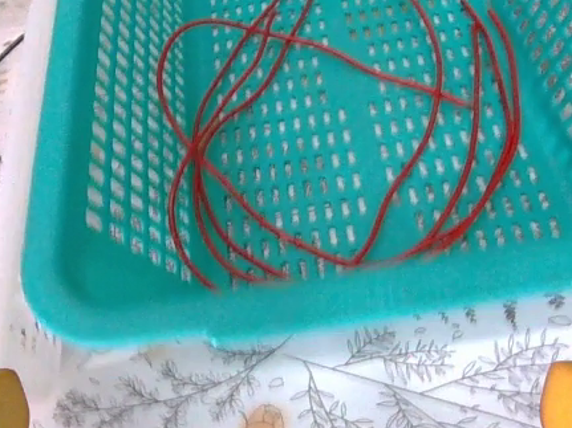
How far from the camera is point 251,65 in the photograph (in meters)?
0.328

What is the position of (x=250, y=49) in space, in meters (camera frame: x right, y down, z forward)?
(-0.024, -0.108, 0.337)

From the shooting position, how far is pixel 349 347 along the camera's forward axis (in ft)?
0.812

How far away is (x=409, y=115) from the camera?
0.974 feet

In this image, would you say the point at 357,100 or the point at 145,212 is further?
the point at 357,100

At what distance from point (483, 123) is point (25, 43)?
234 mm

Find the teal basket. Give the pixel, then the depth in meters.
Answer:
(250,309), 0.153 meters

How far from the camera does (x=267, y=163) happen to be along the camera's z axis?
0.973 feet

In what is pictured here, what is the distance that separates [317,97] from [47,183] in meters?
0.177

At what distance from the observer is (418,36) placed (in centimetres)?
32.2

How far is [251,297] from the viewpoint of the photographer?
0.507 feet

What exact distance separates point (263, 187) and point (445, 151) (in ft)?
0.334

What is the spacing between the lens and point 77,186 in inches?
7.50

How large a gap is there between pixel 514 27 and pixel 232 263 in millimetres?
213

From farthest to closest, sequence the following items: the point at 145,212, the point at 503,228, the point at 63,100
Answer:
1. the point at 503,228
2. the point at 145,212
3. the point at 63,100

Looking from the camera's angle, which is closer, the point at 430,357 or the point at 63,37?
the point at 63,37

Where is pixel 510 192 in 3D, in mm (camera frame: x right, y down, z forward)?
(115, -11, 267)

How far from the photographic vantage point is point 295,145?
300mm
